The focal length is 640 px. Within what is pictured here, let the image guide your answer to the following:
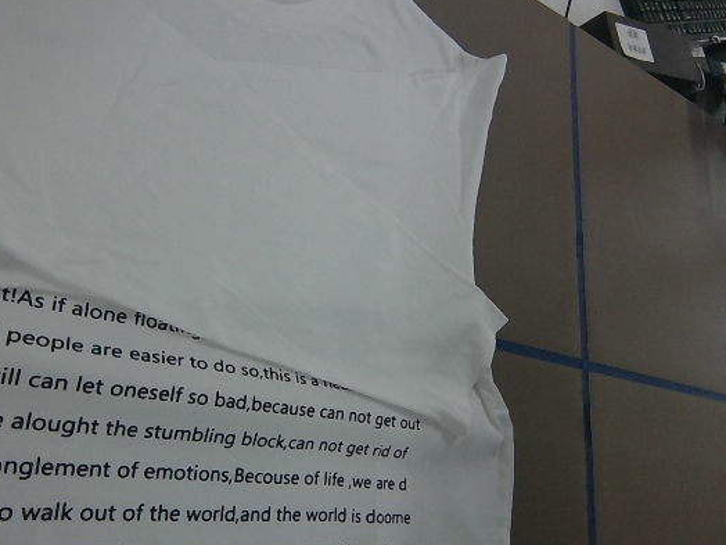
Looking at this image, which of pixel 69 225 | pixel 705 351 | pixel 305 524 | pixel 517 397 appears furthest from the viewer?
pixel 705 351

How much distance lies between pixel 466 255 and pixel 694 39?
0.869 meters

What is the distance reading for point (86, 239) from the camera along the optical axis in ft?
1.222

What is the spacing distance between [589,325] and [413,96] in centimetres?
28.7

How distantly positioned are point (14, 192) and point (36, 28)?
0.107 metres

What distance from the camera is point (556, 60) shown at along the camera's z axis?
0.723 meters

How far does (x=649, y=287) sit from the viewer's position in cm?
73.3

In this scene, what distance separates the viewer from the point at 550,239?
2.118ft

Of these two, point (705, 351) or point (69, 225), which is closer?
point (69, 225)

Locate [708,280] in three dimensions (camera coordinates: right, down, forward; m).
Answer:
(0.431, 0.010, 0.821)

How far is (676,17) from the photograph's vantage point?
114.0cm

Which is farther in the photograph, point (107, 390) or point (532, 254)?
point (532, 254)

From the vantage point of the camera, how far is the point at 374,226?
508mm

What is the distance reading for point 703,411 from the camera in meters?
0.743

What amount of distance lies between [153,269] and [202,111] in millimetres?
120

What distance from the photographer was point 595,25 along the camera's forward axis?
90.8 centimetres

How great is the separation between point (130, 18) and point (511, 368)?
1.338ft

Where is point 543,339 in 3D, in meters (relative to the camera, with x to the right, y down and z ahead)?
(0.167, 0.062, 0.604)

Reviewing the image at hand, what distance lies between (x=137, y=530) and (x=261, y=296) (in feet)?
0.527

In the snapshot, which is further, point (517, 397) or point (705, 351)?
point (705, 351)

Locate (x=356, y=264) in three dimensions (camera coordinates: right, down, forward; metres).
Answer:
(-0.005, -0.006, 0.489)

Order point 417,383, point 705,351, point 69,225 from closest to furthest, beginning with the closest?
point 69,225 → point 417,383 → point 705,351

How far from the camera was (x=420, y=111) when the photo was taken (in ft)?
1.874
